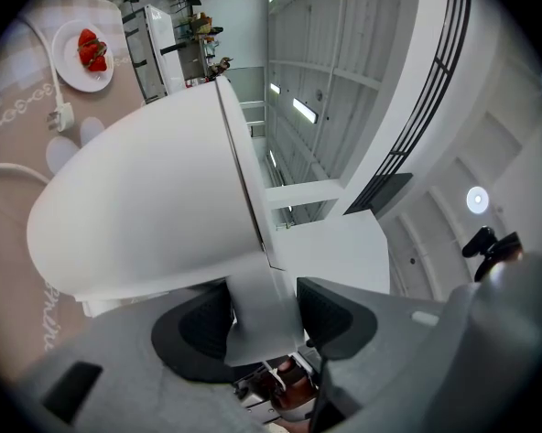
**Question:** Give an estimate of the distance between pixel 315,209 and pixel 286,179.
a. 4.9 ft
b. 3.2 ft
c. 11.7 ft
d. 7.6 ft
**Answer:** d.

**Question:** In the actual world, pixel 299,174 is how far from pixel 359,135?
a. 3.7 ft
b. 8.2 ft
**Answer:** b.

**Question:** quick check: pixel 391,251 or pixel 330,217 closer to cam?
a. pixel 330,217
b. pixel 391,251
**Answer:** a.

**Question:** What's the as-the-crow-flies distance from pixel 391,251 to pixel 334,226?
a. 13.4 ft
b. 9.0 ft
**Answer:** a.

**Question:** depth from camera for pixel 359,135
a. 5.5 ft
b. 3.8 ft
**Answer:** a.

